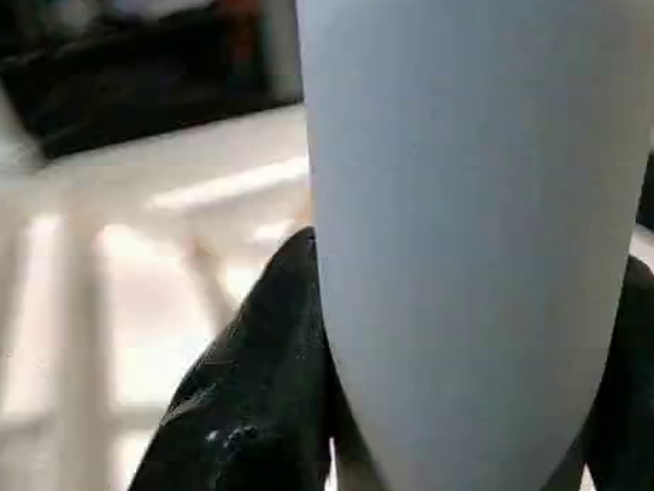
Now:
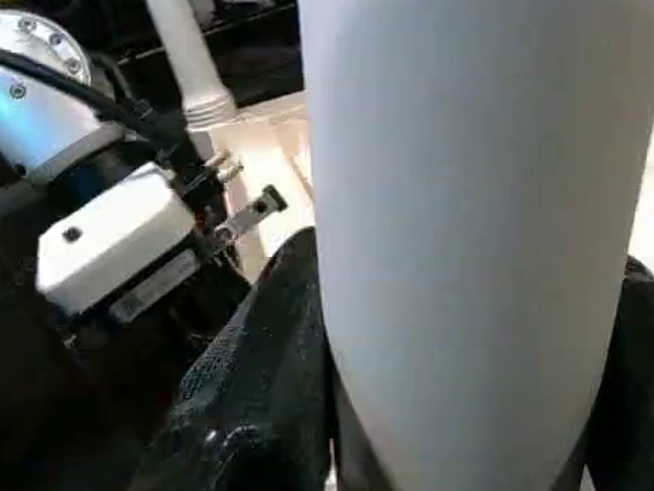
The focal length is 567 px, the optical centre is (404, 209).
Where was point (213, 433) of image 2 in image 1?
on the gripper
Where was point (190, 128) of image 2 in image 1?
out of view
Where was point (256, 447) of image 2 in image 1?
on the gripper
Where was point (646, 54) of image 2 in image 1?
on the gripper
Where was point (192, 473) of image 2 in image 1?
on the gripper
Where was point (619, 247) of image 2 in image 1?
on the gripper
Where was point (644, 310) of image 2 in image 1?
on the gripper
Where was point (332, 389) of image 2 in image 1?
on the gripper
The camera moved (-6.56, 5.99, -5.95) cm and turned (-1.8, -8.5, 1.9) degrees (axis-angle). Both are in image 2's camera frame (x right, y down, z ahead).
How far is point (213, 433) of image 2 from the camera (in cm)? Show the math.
Same point in image 1: it moves with the camera, so can't triangulate
Depth by eye: about 5.2 cm
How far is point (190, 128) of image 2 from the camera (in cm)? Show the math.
Same point in image 1: out of view, so can't triangulate
Depth by eye: about 56.6 cm
